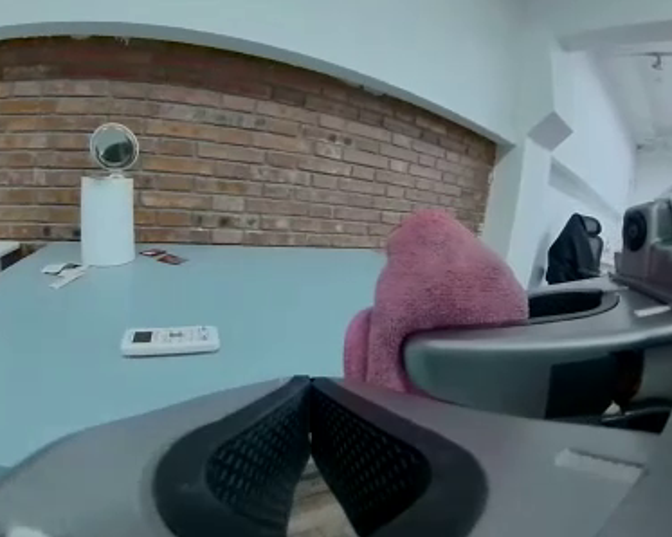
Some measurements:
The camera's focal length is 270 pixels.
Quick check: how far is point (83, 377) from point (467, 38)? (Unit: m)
1.752
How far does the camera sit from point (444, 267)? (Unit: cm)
11.1
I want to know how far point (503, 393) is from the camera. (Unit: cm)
8.0
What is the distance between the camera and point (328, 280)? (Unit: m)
0.724
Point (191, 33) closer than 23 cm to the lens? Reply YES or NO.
NO
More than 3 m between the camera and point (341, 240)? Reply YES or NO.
NO
